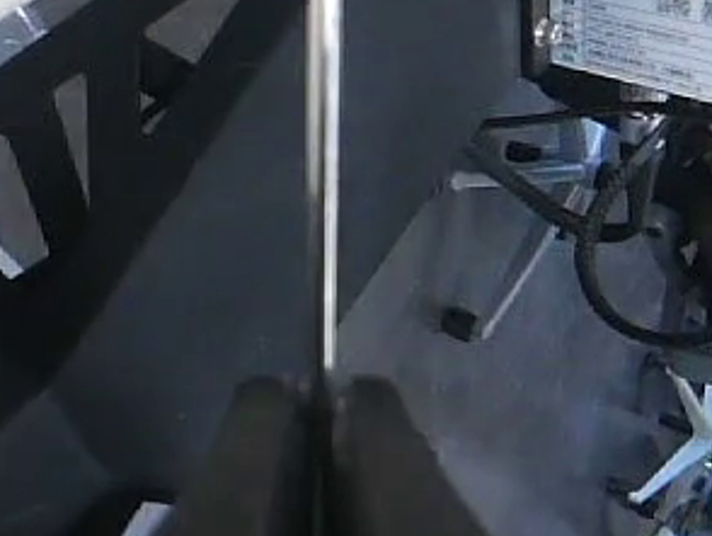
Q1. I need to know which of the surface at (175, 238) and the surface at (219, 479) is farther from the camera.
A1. The surface at (175, 238).

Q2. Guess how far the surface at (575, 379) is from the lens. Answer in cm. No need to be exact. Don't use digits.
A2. Two hundred seventy-nine centimetres.

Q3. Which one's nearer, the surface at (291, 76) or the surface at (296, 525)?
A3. The surface at (296, 525).

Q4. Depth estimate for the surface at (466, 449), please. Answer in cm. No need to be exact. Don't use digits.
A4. Two hundred thirty-seven centimetres.

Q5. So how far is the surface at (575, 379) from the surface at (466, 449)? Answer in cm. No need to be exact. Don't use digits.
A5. Fifty-two centimetres.

